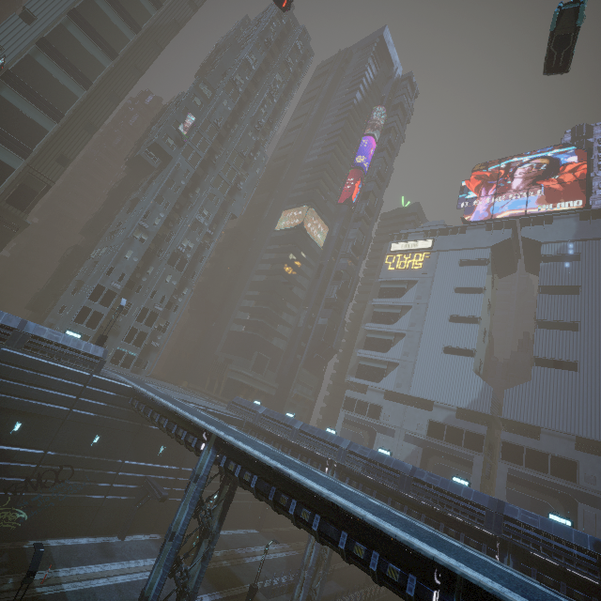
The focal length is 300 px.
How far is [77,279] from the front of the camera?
42.8m

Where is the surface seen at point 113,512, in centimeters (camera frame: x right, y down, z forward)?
(-1630, 1842, 2614)

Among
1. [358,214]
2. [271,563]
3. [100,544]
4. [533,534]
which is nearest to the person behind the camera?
[533,534]

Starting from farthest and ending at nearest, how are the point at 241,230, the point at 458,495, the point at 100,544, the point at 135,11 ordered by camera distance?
the point at 241,230
the point at 135,11
the point at 100,544
the point at 458,495

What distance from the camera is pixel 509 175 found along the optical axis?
201ft

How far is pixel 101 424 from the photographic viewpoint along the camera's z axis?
989 inches

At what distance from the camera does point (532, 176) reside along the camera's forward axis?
58.2 metres

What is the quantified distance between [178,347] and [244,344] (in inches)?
604

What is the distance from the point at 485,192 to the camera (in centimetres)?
6272

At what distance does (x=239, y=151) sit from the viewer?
51.8 meters

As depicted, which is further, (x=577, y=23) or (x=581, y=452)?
(x=581, y=452)

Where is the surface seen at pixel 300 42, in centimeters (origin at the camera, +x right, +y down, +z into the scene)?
(-10, -5340, 6225)

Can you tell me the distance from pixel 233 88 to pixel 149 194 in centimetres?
2451

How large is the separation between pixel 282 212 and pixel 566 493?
224 ft

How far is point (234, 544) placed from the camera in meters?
32.6

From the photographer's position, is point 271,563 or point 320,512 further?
point 271,563

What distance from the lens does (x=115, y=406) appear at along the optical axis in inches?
1025

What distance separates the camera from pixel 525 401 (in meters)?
42.5

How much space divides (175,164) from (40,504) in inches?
1587

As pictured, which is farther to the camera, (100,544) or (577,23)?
(100,544)

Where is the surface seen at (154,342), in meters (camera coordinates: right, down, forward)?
(-20.93, 5.99, 43.06)

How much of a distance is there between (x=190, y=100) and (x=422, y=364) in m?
57.7

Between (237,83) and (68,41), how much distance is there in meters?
23.1
